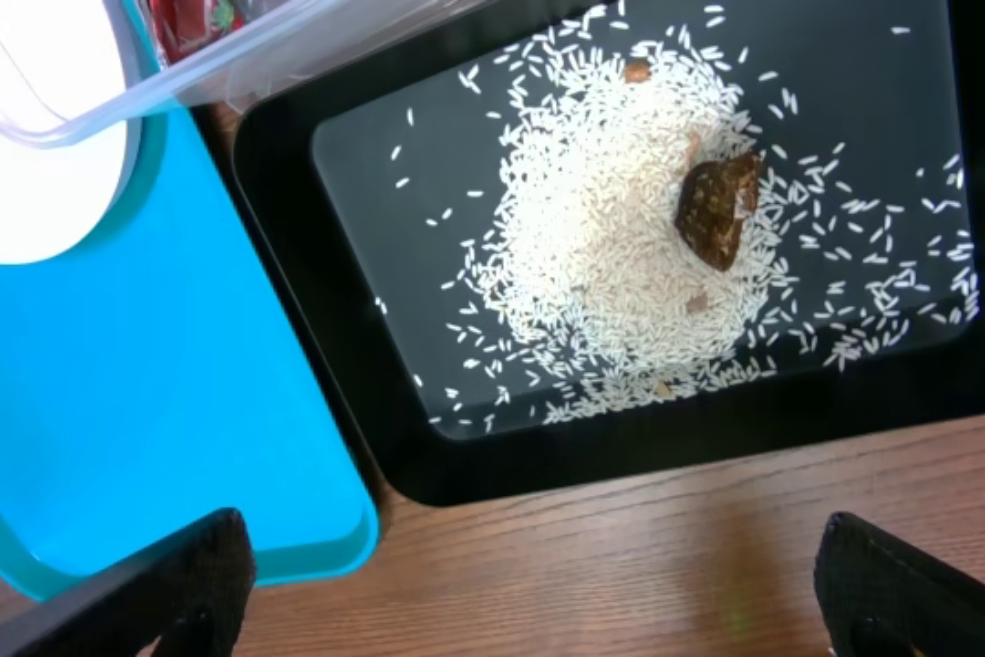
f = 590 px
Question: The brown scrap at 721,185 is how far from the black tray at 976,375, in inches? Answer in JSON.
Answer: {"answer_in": 5.1}

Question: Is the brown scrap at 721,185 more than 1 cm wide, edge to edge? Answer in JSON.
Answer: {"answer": true}

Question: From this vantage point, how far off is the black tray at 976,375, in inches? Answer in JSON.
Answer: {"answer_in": 9.1}

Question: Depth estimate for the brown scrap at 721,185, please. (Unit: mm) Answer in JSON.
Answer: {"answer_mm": 214}

